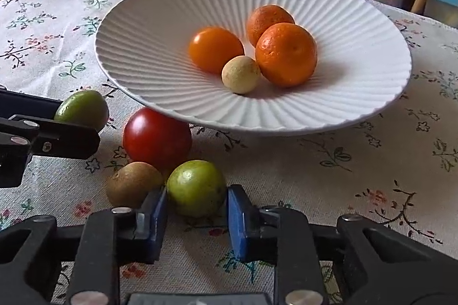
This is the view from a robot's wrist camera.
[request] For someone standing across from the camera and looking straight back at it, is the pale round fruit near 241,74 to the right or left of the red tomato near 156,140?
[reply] left
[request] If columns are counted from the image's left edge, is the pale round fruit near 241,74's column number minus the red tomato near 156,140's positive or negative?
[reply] positive
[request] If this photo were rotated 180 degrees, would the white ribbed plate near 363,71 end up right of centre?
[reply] no
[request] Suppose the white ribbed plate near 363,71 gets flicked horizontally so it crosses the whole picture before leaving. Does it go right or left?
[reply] left
